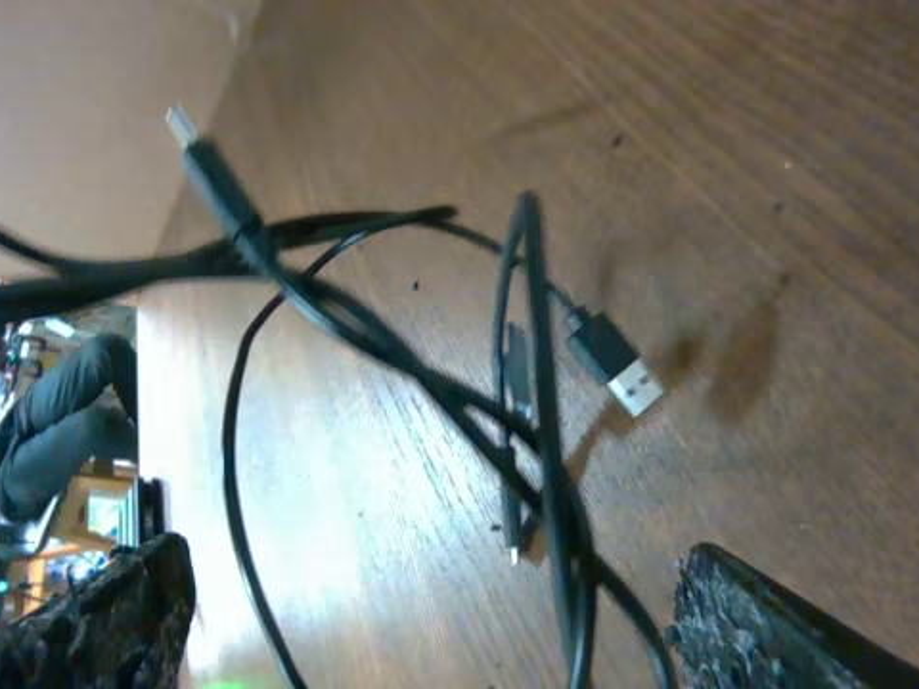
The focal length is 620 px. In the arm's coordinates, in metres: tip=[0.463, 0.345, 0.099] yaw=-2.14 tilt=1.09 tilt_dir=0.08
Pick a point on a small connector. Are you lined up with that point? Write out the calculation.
Small connector: at (604, 351)
Going straight down, the gripper lands at: (753, 574)
Offset right in the image ≈ -0.031 m
Offset up in the image ≈ 0.065 m
Image right, in the arm's axes = (cos(yaw), sin(yaw)) = (cos(-2.14), sin(-2.14)) = (-0.539, -0.842)
Image up, in the arm's axes = (-sin(yaw), cos(yaw)) = (0.842, -0.539)
Move = offset right × image right + offset up × image up = -0.031 × (-0.539, -0.842) + 0.065 × (0.842, -0.539) = (0.071, -0.009) m
Target = tip + move = (0.463, 0.345) + (0.071, -0.009) = (0.534, 0.336) m
Length of the move = √(0.071² + (-0.009)²) = 0.072 m
Lined up (within 0.02 m)? 0.072 ≥ 0.02, so no
